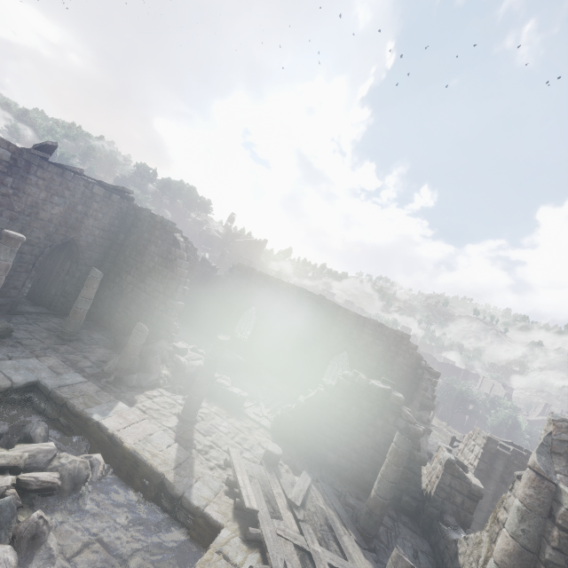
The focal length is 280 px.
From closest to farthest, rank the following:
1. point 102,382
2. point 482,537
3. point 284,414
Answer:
point 482,537, point 102,382, point 284,414

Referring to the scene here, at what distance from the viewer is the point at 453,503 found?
1011 centimetres

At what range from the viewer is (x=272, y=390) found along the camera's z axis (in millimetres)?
17922

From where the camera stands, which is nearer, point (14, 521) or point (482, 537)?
point (14, 521)

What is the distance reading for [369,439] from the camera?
1141 cm

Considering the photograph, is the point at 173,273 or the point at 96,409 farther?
the point at 173,273

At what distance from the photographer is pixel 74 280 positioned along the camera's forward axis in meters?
14.9

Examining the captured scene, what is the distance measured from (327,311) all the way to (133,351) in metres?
14.3

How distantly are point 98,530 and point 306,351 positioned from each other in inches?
678

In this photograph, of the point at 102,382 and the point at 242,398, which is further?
the point at 242,398

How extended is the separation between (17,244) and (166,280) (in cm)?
625

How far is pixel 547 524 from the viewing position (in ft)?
17.8

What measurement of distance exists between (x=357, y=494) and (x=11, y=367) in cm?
1249

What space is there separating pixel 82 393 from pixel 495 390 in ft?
289

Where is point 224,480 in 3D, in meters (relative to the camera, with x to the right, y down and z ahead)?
(-1.77, 5.88, 8.50)

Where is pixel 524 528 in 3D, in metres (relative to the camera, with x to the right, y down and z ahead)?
(4.73, 4.82, 5.60)

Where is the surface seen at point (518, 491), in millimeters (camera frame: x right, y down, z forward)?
(4959, 4378, 6000)

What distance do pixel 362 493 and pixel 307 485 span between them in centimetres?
333

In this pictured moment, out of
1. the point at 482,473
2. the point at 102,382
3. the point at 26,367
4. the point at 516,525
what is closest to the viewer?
the point at 516,525

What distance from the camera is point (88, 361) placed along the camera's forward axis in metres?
11.6

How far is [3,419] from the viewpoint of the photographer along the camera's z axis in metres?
7.37

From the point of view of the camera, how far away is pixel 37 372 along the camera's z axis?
29.5 feet

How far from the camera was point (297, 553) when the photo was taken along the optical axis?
653 centimetres
